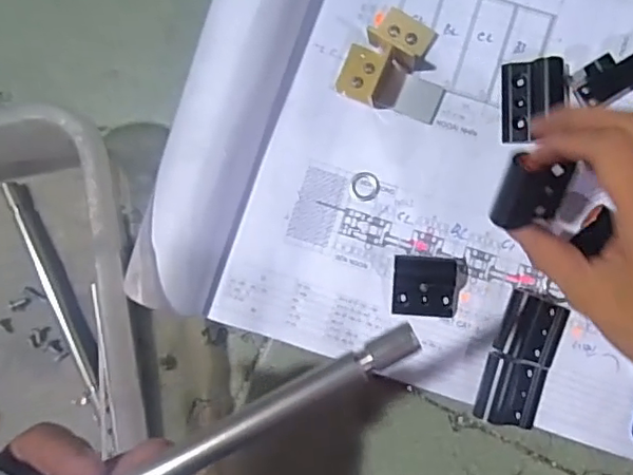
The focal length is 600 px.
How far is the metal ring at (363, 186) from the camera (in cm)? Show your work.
Opposite edges: (350, 186), (380, 186)
True size ~ 2.1 cm
Size in pixels = 380 - 350 = 30 px
Distance from the camera = focal length * true size / size in pixels = 600 * 2.1 / 30 = 42.0 cm
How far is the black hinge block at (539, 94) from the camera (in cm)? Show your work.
Opposite edges: (528, 61), (528, 142)
True size ~ 5.4 cm
Size in pixels = 142 - 61 = 81 px
Distance from the camera = focal length * true size / size in pixels = 600 * 5.4 / 81 = 40.0 cm
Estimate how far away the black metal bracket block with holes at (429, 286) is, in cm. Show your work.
Opposite edges: (392, 282), (466, 282)
True size ~ 4.8 cm
Size in pixels = 466 - 392 = 74 px
Distance from the camera = focal length * true size / size in pixels = 600 * 4.8 / 74 = 38.9 cm
